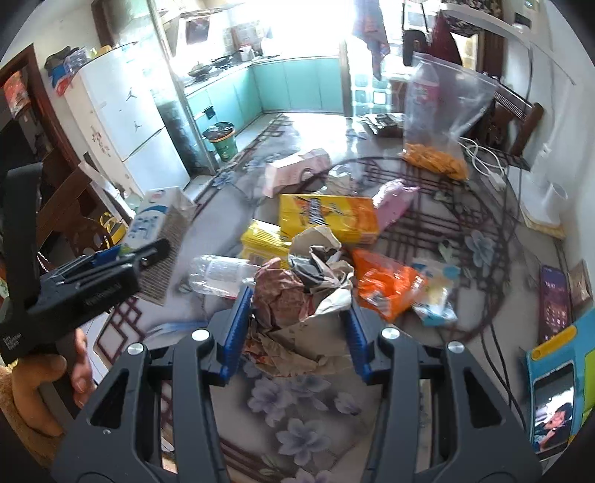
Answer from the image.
- Between the spot at <328, 407> and the spot at <421, 208>, how much farther out is the latter? Reply in plain English.
- About 6.6 in.
- What depth would a depth sensor at the camera report for the spot at <165, 245>? Reply in plain English.
- It's about 6.7 in away.
- Tell me how far into the scene the spot at <479, 166> sits, measured from the camera. Reply in plain English.
- I'd estimate 16.8 in.
- Depth-wise, which is further back, the spot at <411, 144> or the spot at <349, 214>? Reply in plain English.
- That's the spot at <411, 144>.
- Depth reading at the spot at <465, 165>? Reply in plain English.
- Close to 14.9 in.
- If I drew a straight line from the spot at <165, 245> to the spot at <479, 166>, how long would it be? Reply in plain English.
- Close to 25.9 in.
